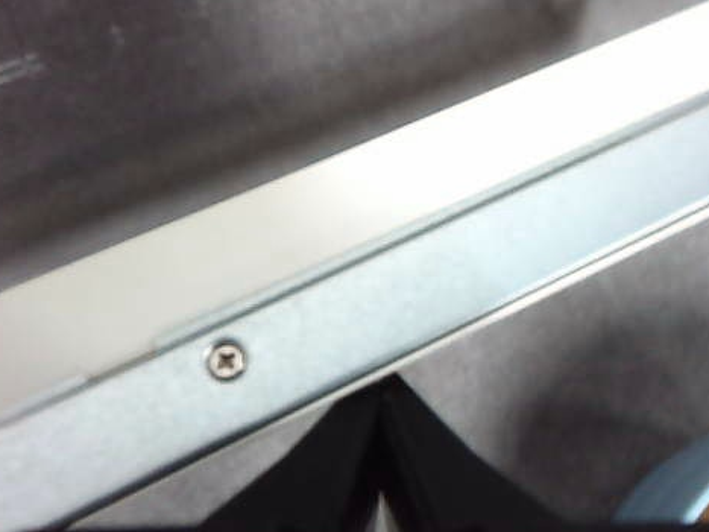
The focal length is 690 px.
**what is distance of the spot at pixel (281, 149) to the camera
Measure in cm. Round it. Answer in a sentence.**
In camera coordinates, the spot at pixel (281, 149) has a depth of 20 cm.

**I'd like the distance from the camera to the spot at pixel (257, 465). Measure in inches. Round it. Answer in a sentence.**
From the viewpoint of this photo, the spot at pixel (257, 465) is 8 in away.

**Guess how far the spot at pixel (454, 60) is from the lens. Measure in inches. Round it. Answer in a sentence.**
The camera is separated from the spot at pixel (454, 60) by 8 in.

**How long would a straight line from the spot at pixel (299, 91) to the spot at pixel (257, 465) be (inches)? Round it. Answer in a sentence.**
Going straight from the spot at pixel (299, 91) to the spot at pixel (257, 465) covers 4 in.

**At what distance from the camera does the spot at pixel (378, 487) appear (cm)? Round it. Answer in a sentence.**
In camera coordinates, the spot at pixel (378, 487) has a depth of 12 cm.

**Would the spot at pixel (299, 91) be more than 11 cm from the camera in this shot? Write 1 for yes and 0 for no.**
1

